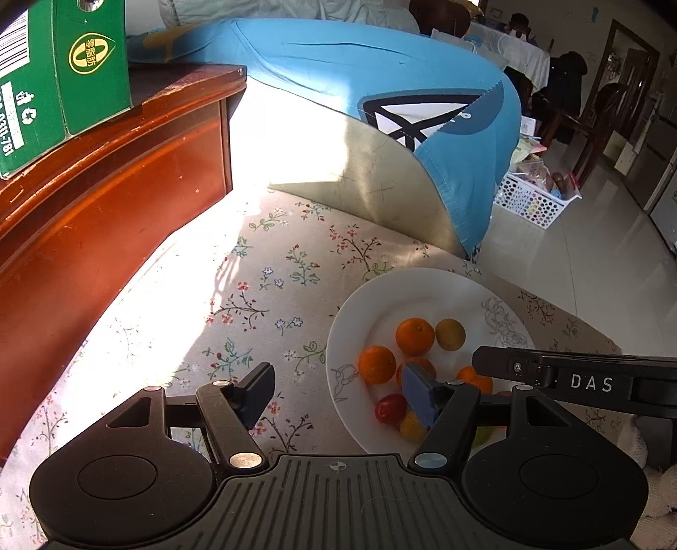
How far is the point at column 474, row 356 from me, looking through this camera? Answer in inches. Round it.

About 7 in from the camera.

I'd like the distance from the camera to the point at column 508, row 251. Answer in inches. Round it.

The camera is 38 in from the point at column 508, row 251.

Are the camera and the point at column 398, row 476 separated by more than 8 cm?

No.

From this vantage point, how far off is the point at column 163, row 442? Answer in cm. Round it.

Close to 6 cm.

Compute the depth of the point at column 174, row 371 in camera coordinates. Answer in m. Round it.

0.23 m.

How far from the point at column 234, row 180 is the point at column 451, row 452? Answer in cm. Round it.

approx 42 cm

